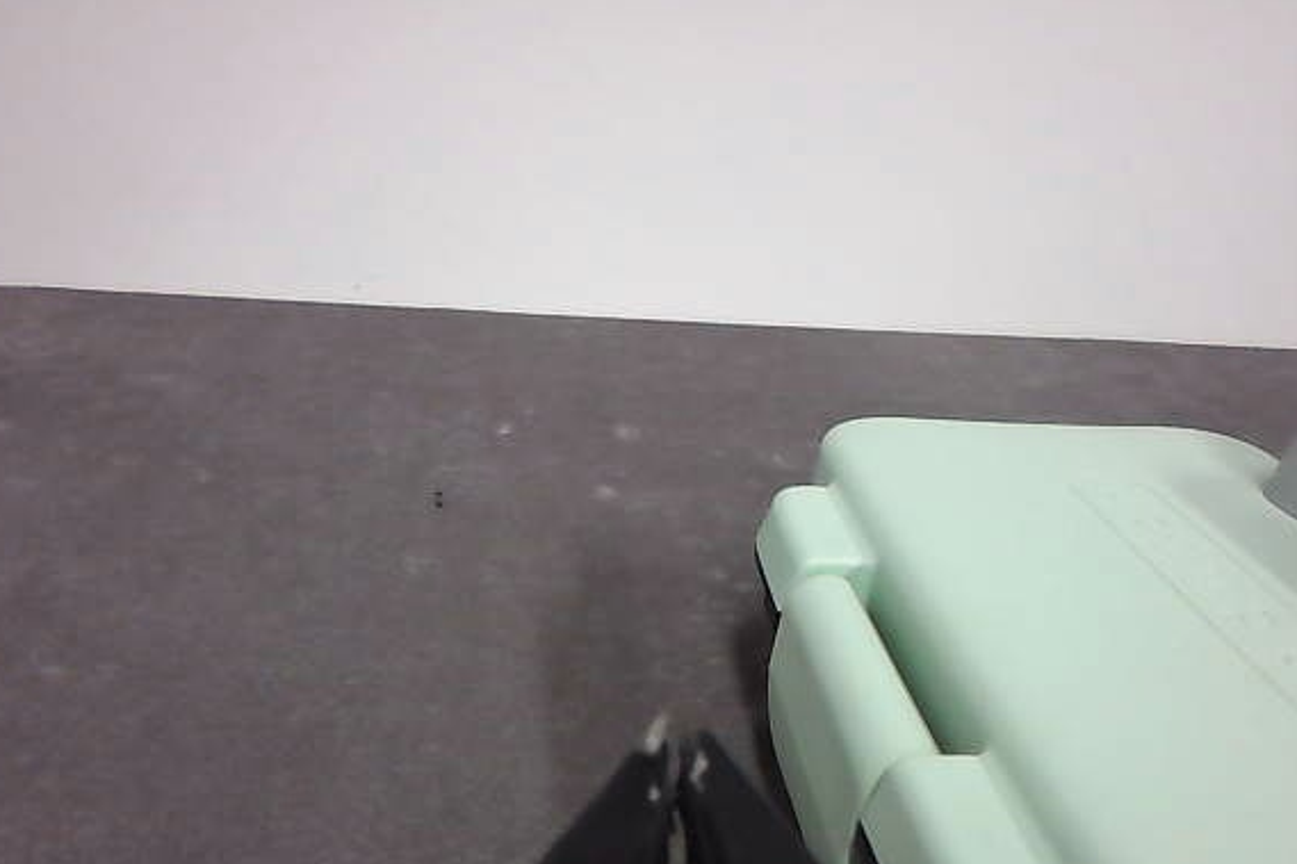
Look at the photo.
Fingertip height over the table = 0.14 metres.
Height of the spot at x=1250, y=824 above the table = 0.09 metres.
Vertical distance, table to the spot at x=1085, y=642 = 0.09 metres.
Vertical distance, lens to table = 0.22 metres.
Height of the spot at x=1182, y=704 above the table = 0.09 metres.
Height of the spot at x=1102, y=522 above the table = 0.09 metres.
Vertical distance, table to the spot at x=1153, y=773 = 0.09 metres.
